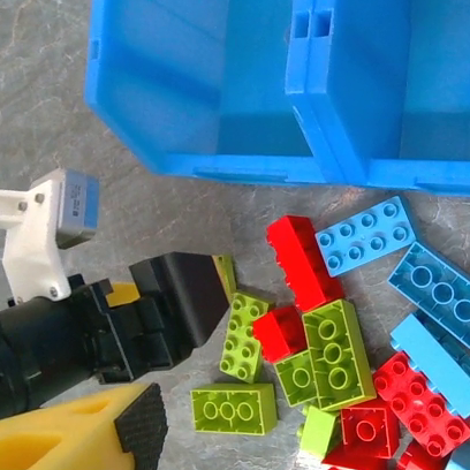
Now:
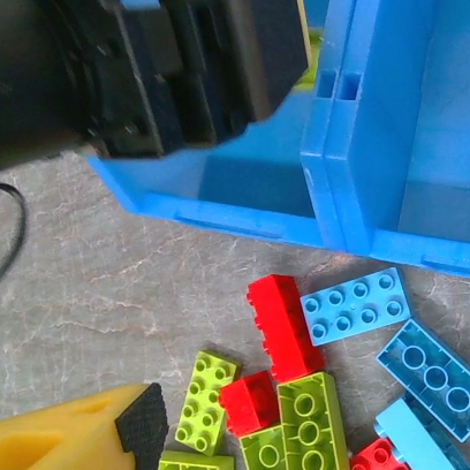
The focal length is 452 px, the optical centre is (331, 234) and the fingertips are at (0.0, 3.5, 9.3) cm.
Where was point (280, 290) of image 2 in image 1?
[295, 230]
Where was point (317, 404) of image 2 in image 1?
[338, 328]
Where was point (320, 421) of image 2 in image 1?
[343, 342]
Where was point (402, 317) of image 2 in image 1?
[408, 241]
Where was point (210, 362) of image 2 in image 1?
[245, 301]
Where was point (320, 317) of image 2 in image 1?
[334, 250]
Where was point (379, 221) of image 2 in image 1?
[374, 152]
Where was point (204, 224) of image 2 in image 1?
[221, 176]
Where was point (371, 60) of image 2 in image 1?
out of view
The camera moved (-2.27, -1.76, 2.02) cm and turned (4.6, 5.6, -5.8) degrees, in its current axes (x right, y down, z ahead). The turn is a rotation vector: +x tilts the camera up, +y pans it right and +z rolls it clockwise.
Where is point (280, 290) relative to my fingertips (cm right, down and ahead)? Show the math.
Match in image 1: (295, 230)
Lens distortion: small
Corrected for the turn = (295, 230) rotated by (-4.6, -5.6, 5.8) degrees = (249, 261)
Disparity in x = 249 - 280 = -31 px
Pixels from centre = 249 - 331 = -82 px
Depth = (focal length · move right - pixels from centre · move ahead) / disparity = (452 · (-2.27) - (-82) · 2.02) / (-31) = (-1026.04 - (-165.64)) / (-31) = -860.4 / (-31) = 27.8 cm
Right of the camera = (x - centre x) · depth / focal length = (280 - 331) · 27.8 / 452 = -3.1 cm
Down from the camera = (y - centre y) · depth / focal length = (290 - 234) · 27.8 / 452 = 3.4 cm
Offset = (right, down, depth) - fingertips = (-3.1, 3.4, 27.8) - (0.0, 3.5, 9.3) = (-3.1, -0.1, 18.5) cm
Would the fingertips close on that exact spot? no
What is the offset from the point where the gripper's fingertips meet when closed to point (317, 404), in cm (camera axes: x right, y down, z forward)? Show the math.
Match in image 1: (338, 328)
Lens distortion: small
Corrected for the turn = (338, 328) rotated by (-4.6, -5.6, 5.8) degrees = (282, 365)
Disparity in y = 365 - 404 = -39 px
Pixels from centre = 365 - 234 = 131 px
Depth = (focal length · move down - pixels from centre · move ahead) / disparity = (452 · (-1.76) - 131 · 2.02) / (-39) = (-795.52 - 264.62) / (-39) = -1060.14 / (-39) = 27.2 cm
Right of the camera = (x - centre x) · depth / focal length = (317 - 331) · 27.2 / 452 = -0.8 cm
Down from the camera = (y - centre y) · depth / focal length = (404 - 234) · 27.2 / 452 = 10.2 cm
Offset = (right, down, depth) - fingertips = (-0.8, 10.2, 27.2) - (0.0, 3.5, 9.3) = (-0.8, 6.7, 17.9) cm
Would the fingertips close on that exact spot? no
